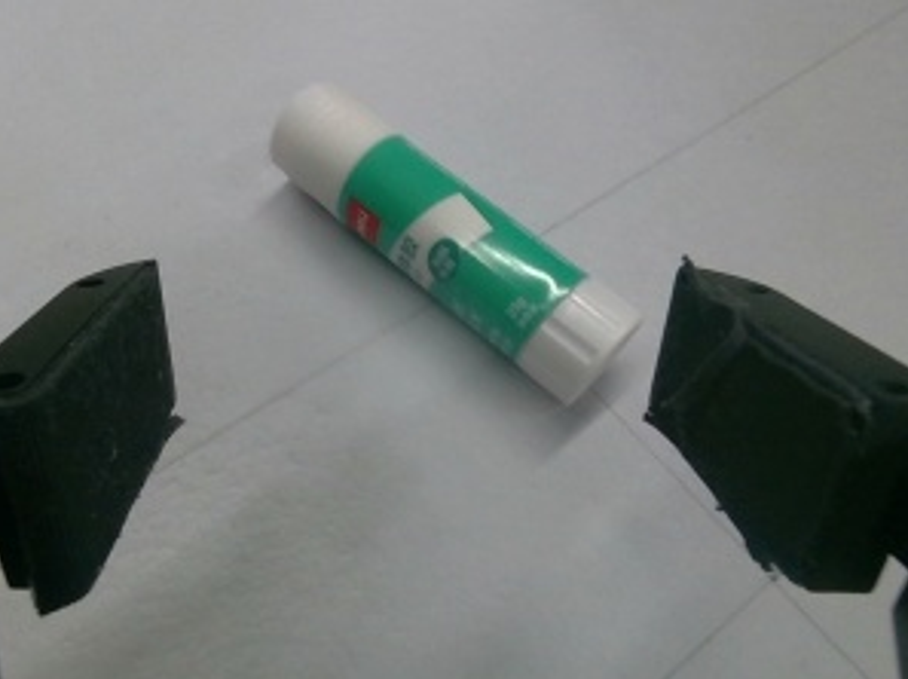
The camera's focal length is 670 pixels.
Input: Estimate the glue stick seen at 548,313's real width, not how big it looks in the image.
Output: 2.3 centimetres
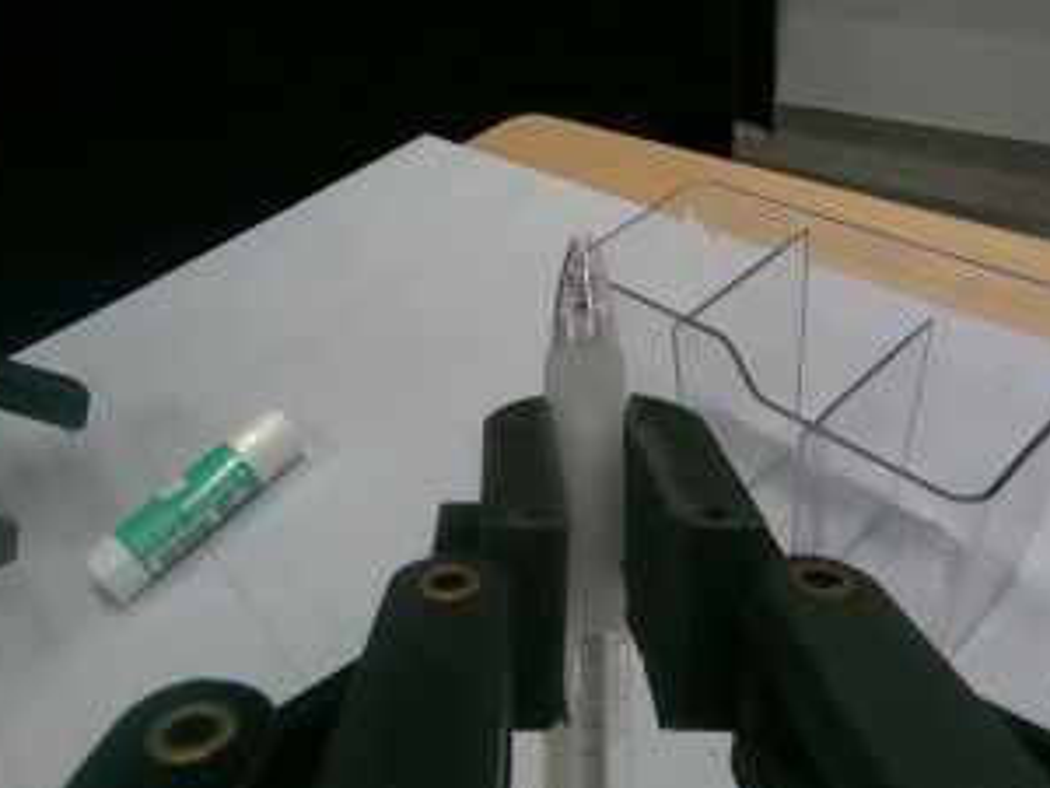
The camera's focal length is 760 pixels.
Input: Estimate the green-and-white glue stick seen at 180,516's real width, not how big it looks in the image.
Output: 2.4 centimetres
